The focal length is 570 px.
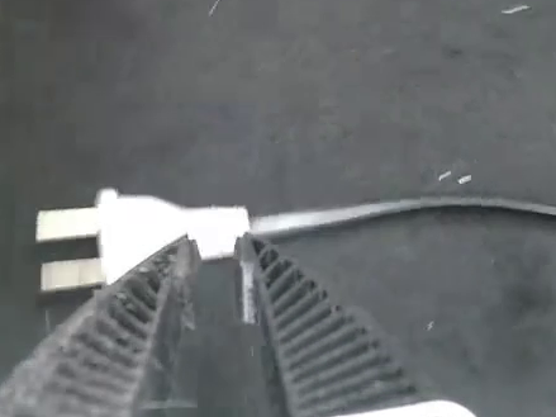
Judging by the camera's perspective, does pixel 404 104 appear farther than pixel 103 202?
Yes

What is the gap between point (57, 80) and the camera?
14.9cm

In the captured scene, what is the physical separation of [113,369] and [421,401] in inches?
1.89

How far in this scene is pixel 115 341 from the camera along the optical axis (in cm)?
10.0

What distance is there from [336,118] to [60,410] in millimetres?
113

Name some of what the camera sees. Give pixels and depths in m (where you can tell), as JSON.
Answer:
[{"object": "thin cord", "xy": [423, 204]}, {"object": "loose plug", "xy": [151, 223], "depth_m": 0.152}]

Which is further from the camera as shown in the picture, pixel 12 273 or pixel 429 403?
pixel 12 273

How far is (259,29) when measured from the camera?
166 mm

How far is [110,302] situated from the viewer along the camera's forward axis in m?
0.108

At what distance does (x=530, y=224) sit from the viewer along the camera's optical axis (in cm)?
18.4

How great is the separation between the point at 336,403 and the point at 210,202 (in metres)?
0.079

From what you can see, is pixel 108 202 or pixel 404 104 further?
pixel 404 104

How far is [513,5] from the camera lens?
0.628 feet

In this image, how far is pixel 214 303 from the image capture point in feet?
0.507

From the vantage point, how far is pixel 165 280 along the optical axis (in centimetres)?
11.9

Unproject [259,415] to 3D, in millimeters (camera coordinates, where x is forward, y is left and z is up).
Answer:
(156, 5, -55)

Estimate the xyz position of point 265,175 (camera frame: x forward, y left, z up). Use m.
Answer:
(0.162, 0.004, 0.009)

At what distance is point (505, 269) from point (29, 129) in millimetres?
143
